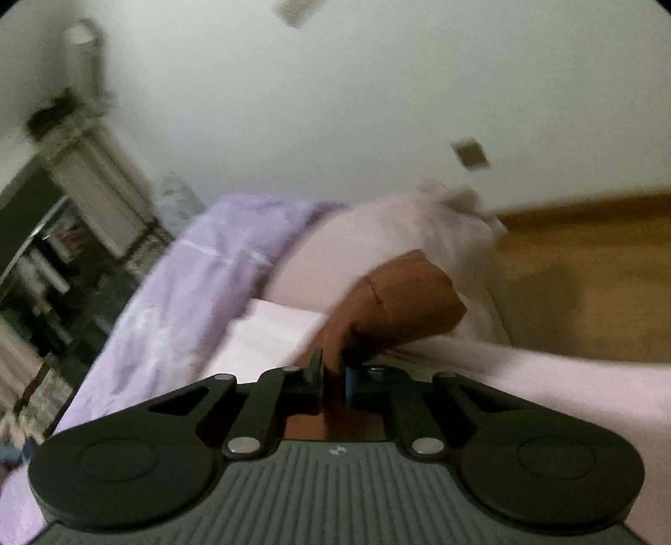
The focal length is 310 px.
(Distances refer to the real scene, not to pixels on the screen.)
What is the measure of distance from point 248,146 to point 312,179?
0.372 metres

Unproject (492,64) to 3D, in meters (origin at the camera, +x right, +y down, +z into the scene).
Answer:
(0.390, -0.546, 0.580)

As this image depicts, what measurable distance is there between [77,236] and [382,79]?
2.945m

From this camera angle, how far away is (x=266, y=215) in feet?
2.183

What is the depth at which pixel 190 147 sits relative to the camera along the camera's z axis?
1.623 metres

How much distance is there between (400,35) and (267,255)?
2.302 ft

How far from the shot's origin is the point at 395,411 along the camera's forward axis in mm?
71

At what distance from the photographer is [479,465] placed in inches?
1.84

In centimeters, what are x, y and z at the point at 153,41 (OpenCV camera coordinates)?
(-93.2, -119.9, 101.0)

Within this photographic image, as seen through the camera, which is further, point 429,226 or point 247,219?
point 247,219

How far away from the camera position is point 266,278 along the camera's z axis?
0.461 m

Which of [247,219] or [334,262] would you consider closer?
[334,262]

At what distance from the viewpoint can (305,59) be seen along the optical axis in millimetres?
839

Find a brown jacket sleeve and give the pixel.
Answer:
[402, 302]

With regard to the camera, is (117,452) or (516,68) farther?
(516,68)

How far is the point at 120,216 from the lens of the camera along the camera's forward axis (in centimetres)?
194.7

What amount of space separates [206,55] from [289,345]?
1335mm

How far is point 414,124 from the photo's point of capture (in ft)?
2.830
